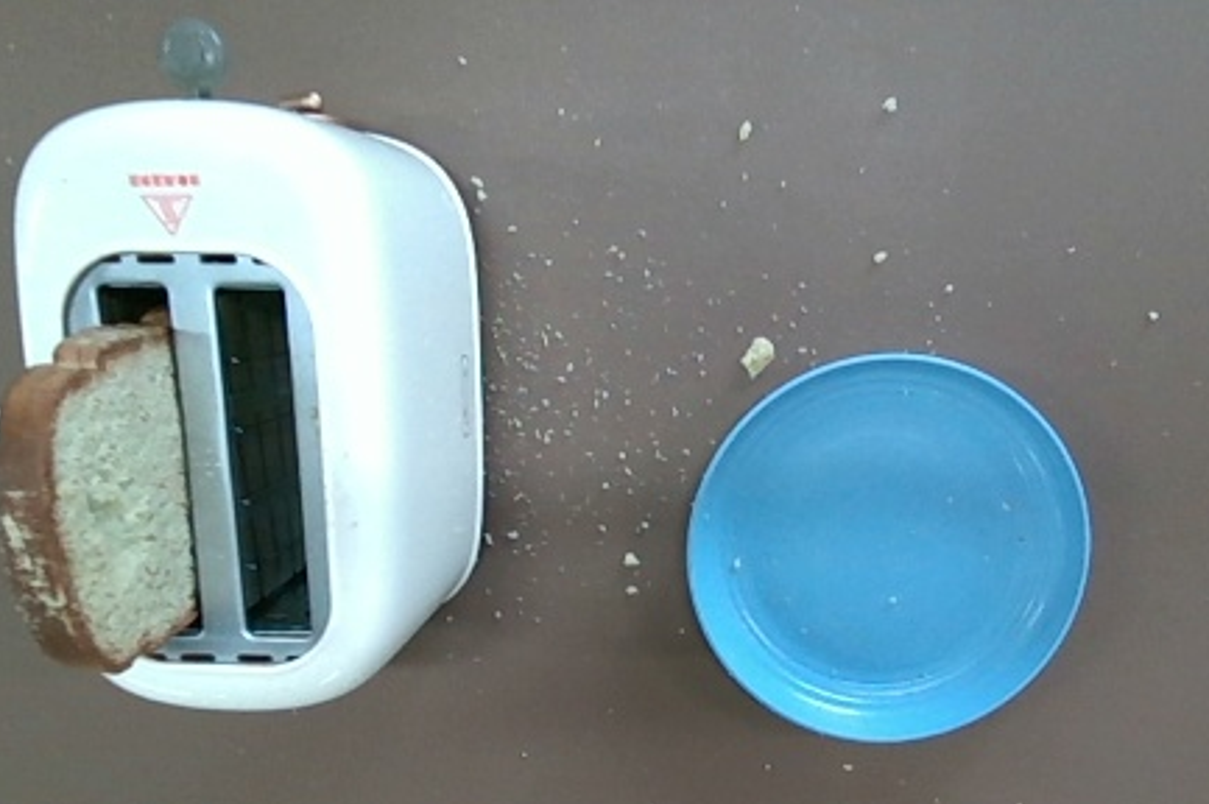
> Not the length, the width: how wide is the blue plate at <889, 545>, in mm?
195 mm
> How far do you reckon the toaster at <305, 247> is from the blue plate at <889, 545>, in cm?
30.9 cm
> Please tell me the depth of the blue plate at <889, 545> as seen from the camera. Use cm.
54.8 cm
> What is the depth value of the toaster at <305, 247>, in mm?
368 mm
